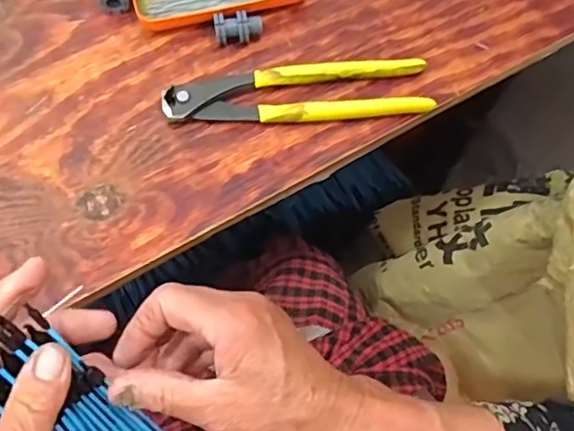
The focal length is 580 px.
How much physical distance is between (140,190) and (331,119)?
0.152 m

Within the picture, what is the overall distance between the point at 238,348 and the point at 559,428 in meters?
0.188

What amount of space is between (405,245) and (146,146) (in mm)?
596

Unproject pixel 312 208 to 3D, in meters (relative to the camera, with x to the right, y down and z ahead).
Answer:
(0.046, -0.013, 1.042)

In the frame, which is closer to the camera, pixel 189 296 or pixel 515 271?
pixel 189 296

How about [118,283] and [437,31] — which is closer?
[118,283]

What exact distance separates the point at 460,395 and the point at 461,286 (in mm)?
325

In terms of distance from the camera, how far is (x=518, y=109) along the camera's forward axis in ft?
3.588

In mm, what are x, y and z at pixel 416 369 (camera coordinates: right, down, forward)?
(132, 156, 584)

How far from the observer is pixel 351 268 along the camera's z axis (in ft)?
3.462

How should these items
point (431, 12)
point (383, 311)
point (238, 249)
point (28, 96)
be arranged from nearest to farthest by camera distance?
point (28, 96), point (431, 12), point (383, 311), point (238, 249)

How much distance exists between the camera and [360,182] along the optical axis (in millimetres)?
1047

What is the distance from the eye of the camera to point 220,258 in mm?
1019

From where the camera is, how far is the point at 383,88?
464mm

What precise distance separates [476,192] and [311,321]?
41.3 centimetres

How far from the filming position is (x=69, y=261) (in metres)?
0.395

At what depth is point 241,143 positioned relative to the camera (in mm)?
437

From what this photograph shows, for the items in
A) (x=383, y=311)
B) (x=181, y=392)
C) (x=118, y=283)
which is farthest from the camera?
(x=383, y=311)

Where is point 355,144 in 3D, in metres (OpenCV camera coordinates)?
(0.053, -0.054, 0.442)

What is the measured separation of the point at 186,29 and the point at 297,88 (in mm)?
109

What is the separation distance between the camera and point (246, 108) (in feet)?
1.465

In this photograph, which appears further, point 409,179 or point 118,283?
point 409,179

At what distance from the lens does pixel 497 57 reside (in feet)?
1.564
